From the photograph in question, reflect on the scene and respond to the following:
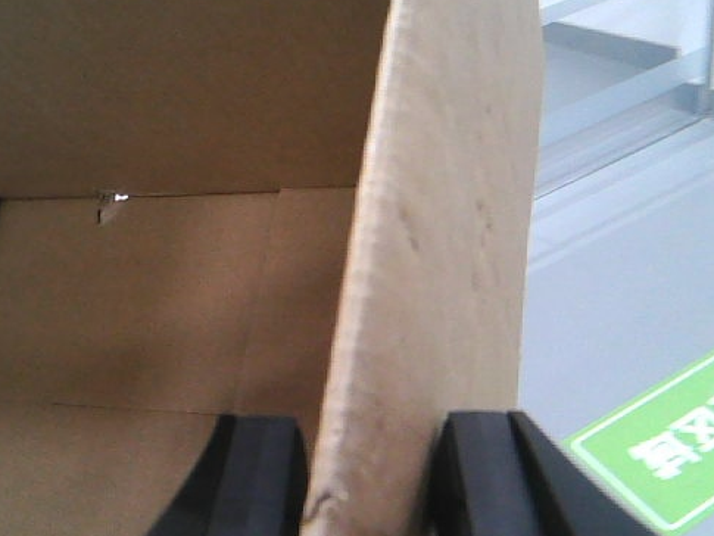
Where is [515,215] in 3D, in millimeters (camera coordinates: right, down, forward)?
(47, -15, 216)

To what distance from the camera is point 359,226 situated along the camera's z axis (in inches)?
3.94

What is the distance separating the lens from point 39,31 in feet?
0.95

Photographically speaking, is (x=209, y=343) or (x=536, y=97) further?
(x=209, y=343)

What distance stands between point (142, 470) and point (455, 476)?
271 mm

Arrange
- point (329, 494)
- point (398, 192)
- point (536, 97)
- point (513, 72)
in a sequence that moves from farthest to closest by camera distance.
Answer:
1. point (536, 97)
2. point (513, 72)
3. point (398, 192)
4. point (329, 494)

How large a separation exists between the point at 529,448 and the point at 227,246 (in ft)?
1.00

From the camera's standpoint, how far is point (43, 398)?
14.63 inches

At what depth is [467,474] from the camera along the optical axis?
9.5cm

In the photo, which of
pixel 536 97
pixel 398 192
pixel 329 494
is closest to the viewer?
pixel 329 494

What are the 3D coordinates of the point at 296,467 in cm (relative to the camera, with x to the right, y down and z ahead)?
(-0.8, 2.7, 9.7)

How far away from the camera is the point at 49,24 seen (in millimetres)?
285

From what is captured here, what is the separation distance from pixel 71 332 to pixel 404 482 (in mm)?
327

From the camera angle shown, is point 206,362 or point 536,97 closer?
point 536,97

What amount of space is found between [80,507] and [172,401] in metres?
0.06

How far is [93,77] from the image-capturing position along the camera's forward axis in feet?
1.03

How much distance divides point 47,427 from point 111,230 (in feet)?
0.36

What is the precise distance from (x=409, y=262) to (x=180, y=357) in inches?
10.94

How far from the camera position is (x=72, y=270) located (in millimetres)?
403

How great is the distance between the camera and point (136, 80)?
0.31 metres

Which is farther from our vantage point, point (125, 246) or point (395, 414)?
point (125, 246)

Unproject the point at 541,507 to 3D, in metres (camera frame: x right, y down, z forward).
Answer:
(0.022, 0.029, 0.088)

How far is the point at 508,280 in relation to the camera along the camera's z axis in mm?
201
